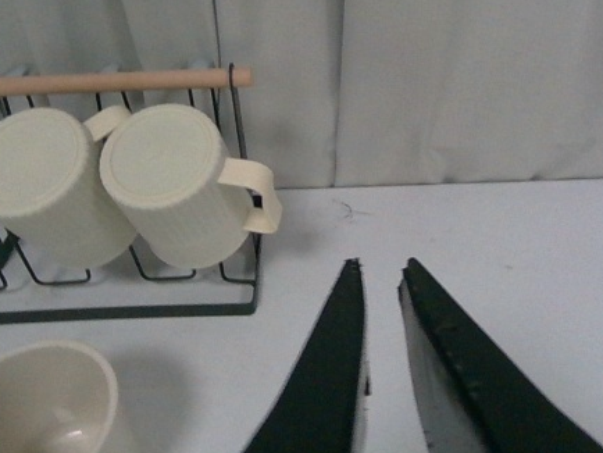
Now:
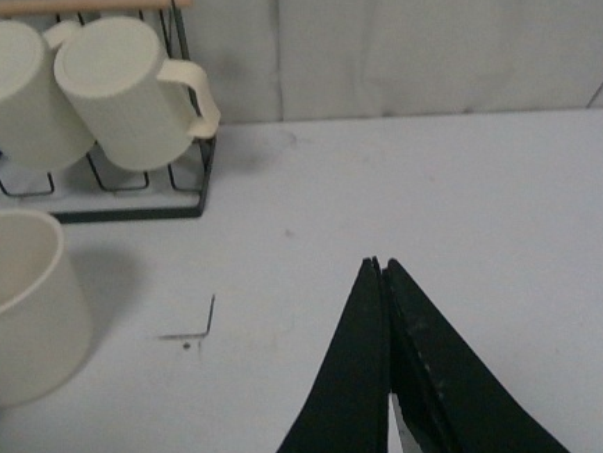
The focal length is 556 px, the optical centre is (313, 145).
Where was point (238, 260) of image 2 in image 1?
hidden
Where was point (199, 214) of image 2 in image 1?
[252, 310]
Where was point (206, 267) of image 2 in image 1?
[265, 381]
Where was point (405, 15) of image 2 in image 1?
[480, 84]
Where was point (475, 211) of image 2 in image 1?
[563, 312]
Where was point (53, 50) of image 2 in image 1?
[97, 143]
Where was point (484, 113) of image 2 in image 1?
[556, 181]
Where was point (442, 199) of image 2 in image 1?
[523, 294]
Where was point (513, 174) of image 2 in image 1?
[598, 261]
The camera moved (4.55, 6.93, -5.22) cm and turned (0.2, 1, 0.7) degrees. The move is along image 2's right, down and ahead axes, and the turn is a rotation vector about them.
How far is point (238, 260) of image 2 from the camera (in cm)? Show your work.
Same point in image 1: hidden, so can't triangulate
Depth by eye ≈ 43.7 cm
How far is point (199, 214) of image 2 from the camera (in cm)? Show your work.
Same point in image 1: (252, 310)
Lens distortion: small
Corrected for the turn = (252, 310) rotated by (-0.2, -1, -0.7) degrees = (244, 313)
Shift in y = 313 − 214 = 99 px
Pixels from centre = 313 − 145 = 168 px
Depth = (focal length × move down − pixels from centre × move ahead) / shift = (556 × 6.93 − 168 × (-5.22)) / 99 = (3853.08 − (-876.96)) / 99 = 4730.04 / 99 = 47.8 cm
